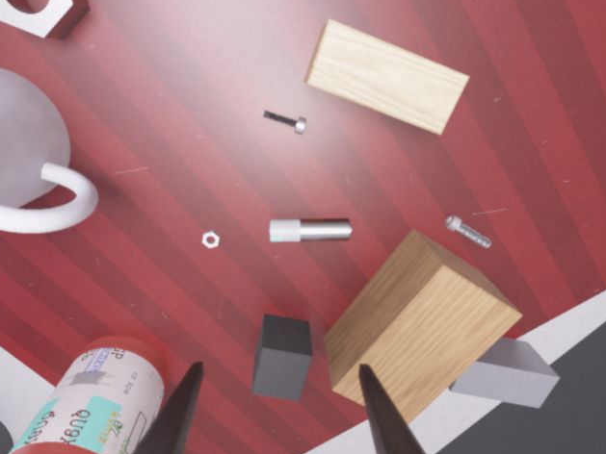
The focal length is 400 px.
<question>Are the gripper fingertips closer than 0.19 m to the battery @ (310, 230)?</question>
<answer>Yes.</answer>
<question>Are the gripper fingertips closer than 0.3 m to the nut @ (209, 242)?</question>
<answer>Yes.</answer>
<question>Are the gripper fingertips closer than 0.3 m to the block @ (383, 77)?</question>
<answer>Yes.</answer>
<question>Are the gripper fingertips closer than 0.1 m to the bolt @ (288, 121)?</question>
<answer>No.</answer>
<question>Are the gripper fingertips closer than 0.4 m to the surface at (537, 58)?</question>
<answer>Yes.</answer>
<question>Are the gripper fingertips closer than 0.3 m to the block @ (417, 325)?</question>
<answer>Yes.</answer>
